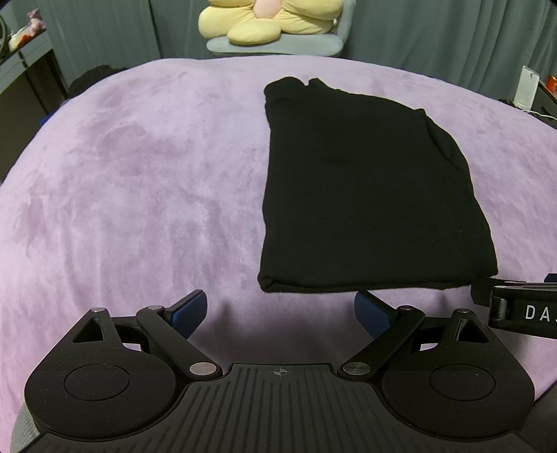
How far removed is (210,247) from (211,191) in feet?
0.201

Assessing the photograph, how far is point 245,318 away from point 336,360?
0.072m

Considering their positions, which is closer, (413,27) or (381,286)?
(381,286)

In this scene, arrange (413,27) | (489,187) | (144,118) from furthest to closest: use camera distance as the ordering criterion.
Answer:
(413,27), (144,118), (489,187)

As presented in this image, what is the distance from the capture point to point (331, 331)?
17.9cm

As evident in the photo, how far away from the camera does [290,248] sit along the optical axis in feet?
0.651

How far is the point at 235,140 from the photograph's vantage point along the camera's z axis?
0.932 feet

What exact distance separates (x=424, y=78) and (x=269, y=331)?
0.578 meters

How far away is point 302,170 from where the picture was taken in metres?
0.232

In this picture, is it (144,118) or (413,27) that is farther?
(413,27)

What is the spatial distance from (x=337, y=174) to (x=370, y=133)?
0.075 m

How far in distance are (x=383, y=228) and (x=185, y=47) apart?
1247 millimetres

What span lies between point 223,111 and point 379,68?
0.361 metres

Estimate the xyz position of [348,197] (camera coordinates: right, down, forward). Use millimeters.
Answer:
(60, -29, 219)

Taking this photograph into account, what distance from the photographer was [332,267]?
19.0 cm

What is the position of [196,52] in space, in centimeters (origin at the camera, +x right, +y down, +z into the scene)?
(-37.1, -81.3, 94.5)

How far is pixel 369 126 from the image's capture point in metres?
0.262

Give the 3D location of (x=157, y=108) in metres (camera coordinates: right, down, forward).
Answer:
(-0.178, -0.181, 0.326)

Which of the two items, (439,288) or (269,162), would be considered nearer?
(439,288)

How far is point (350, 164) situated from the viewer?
0.236 m

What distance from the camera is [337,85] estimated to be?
0.370 m

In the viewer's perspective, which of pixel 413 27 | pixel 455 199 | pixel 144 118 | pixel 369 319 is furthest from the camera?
pixel 413 27

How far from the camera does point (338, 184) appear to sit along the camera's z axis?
8.87 inches
